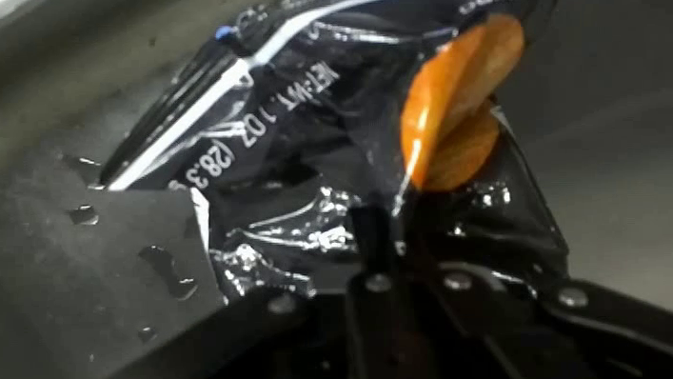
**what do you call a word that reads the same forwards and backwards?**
a palindrome

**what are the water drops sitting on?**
The drops are on the grey surface next to the shiny packaging.

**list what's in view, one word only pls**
Packet

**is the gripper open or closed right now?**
I can't tell for sure, since the fingertips are dark and blend into the black packaging.

**What is the true 3D distance from the black packet near (323, 119) to point (268, 26)? A rough figure will do.**
2 cm

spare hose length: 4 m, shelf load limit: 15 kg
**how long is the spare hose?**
4 m

